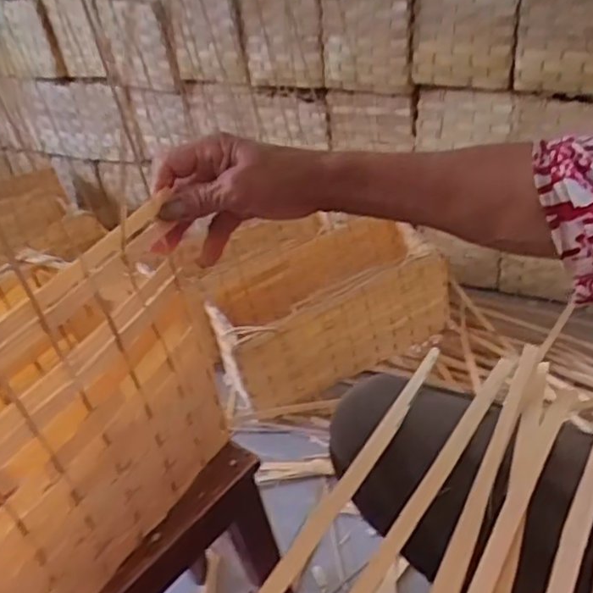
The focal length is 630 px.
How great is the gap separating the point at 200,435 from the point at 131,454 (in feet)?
0.327

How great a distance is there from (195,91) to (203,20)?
169mm

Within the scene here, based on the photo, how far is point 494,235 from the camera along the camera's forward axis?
435 millimetres

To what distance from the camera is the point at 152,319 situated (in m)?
0.484

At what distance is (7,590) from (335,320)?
0.725m

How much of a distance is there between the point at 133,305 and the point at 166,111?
114.7cm

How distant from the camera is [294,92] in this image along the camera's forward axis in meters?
1.253

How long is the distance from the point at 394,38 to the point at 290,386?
0.612 metres

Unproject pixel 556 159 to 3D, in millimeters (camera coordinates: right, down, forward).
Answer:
(166, -87, 406)

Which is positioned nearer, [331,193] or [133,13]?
[331,193]

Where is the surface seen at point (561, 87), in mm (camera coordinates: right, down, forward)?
(424, -335, 1018)

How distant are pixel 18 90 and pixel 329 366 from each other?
1406mm

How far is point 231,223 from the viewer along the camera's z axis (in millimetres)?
497

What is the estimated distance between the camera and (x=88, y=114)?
5.573ft

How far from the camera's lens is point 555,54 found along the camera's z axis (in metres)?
0.986

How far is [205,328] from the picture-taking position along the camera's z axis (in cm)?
121.5

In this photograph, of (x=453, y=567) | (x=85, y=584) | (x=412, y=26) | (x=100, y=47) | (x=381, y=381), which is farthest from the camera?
(x=100, y=47)

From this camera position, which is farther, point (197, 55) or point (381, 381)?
point (197, 55)

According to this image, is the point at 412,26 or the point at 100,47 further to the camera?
the point at 100,47

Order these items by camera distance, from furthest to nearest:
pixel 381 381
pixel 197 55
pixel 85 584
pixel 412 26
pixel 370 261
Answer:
pixel 197 55 → pixel 370 261 → pixel 412 26 → pixel 381 381 → pixel 85 584

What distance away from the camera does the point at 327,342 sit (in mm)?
1088

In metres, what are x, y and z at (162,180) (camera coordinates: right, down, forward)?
(-0.101, -0.088, 0.478)

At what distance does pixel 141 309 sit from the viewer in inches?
18.55
